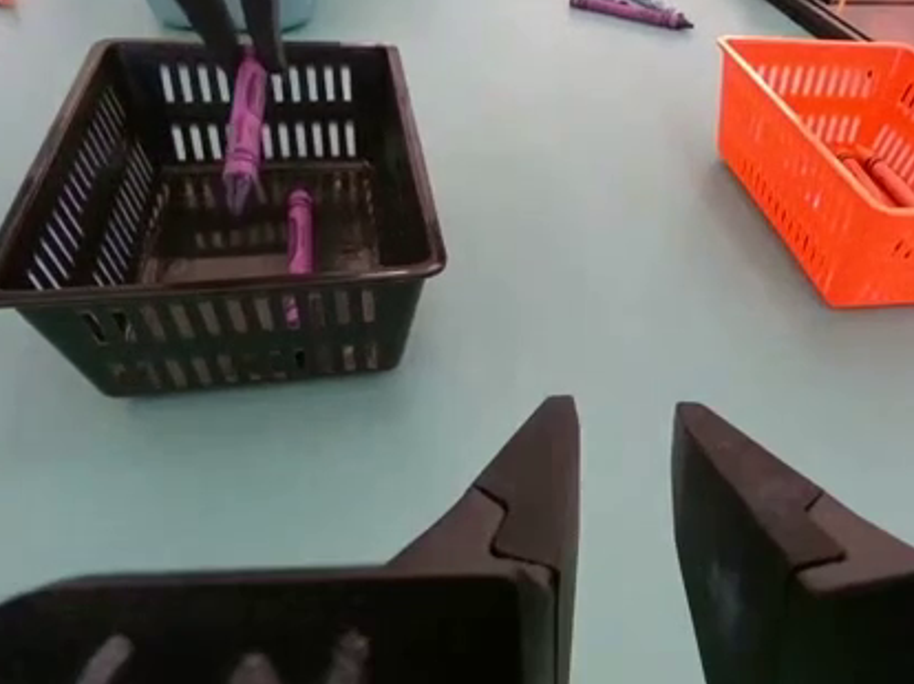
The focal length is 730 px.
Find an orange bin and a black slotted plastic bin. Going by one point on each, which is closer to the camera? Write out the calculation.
Orange bin: pixel (824, 98), depth ≈ 37.3 cm
Black slotted plastic bin: pixel (230, 316), depth ≈ 19.2 cm
Comparison: 19.2 < 37.3
Closer: black slotted plastic bin
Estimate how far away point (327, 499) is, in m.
0.20
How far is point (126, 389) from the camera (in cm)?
20.7
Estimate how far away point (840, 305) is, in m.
0.29
